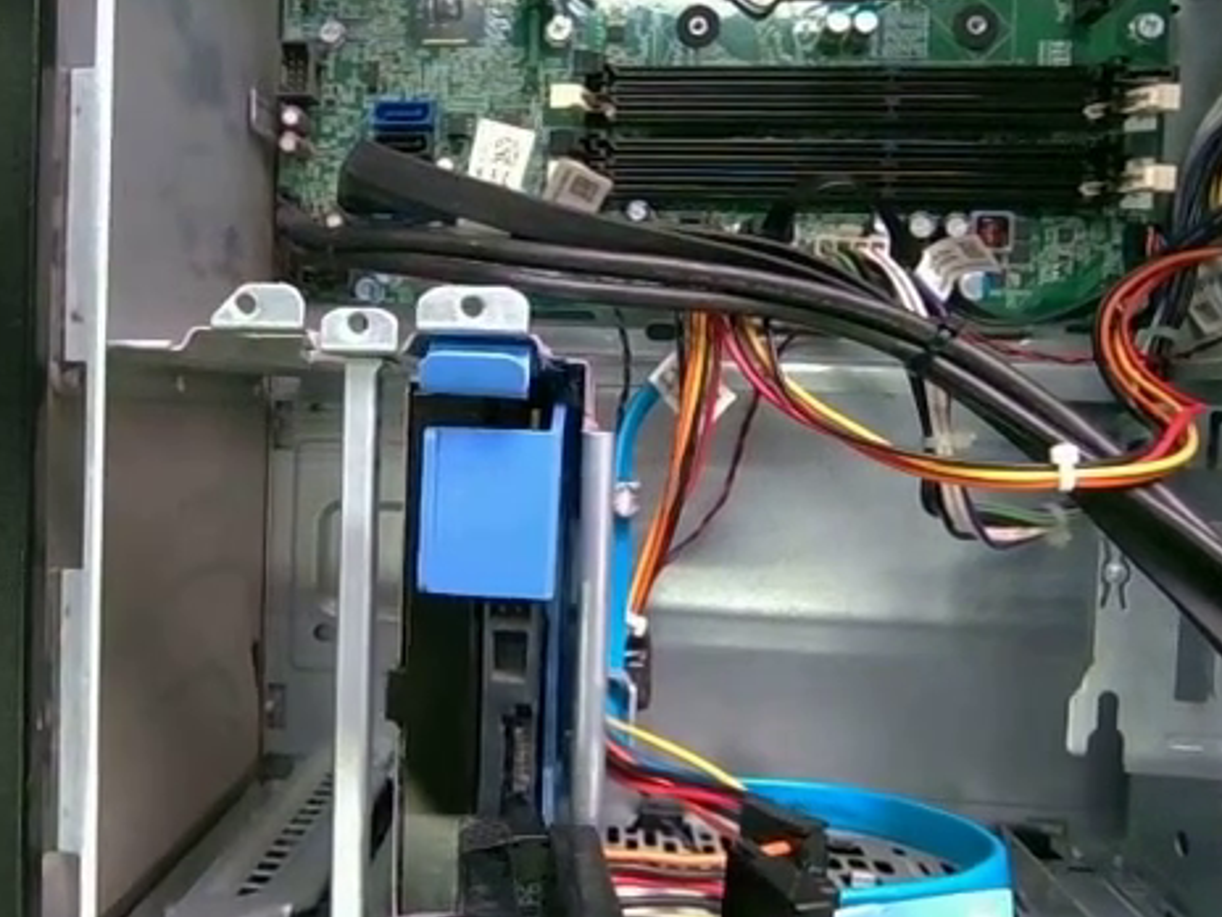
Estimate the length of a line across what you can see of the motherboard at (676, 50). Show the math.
True span ~ 24.5 cm
Endpoints: (286, 43), (1171, 60)
Span in pixels = sqrt((1171 - 286)**2 + (60 - 43)**2) = 885 px
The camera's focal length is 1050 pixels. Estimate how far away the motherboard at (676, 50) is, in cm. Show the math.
Depth = focal length * true span / span in pixels = 1050 * 24.5 / 885 = 29.1 cm
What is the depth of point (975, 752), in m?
0.307
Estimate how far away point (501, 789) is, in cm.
16.8
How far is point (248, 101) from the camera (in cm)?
29.1
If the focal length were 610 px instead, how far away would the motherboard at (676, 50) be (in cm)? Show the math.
Depth = focal length * true span / span in pixels = 610 * 24.5 / 885 = 16.9 cm
